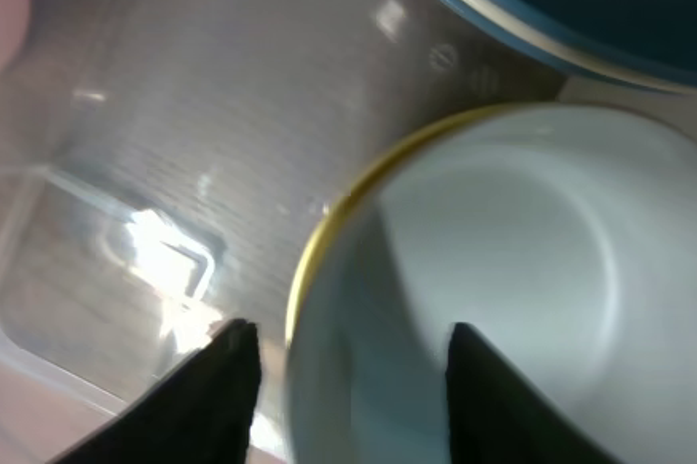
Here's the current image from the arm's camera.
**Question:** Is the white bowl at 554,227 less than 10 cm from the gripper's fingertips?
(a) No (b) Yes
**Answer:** b

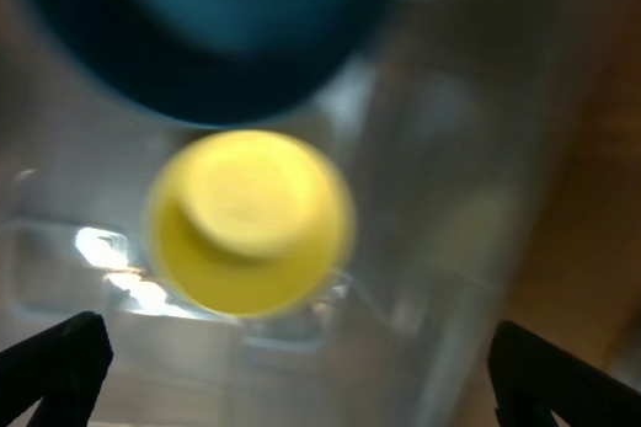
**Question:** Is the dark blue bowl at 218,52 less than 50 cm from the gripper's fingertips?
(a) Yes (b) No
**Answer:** a

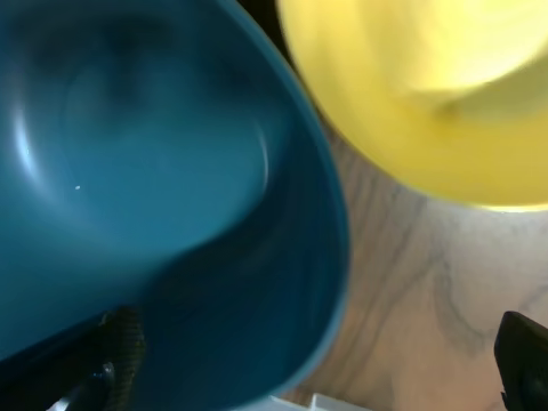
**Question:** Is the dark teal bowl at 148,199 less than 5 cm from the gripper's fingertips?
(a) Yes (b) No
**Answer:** b

